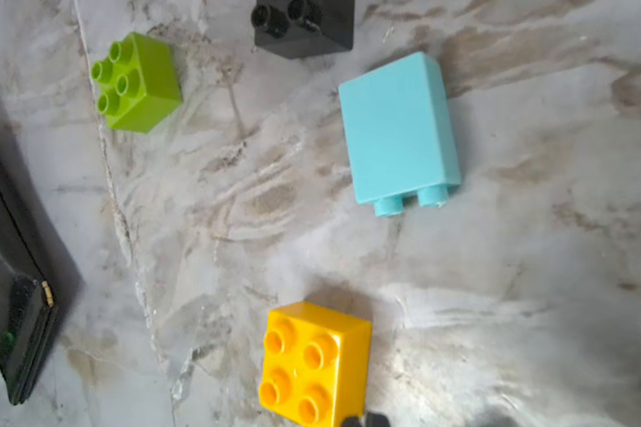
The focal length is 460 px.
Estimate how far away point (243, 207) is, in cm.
19.5
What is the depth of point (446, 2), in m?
0.152
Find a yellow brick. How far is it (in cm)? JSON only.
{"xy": [316, 369], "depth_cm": 14.7}
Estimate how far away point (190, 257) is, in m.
0.211
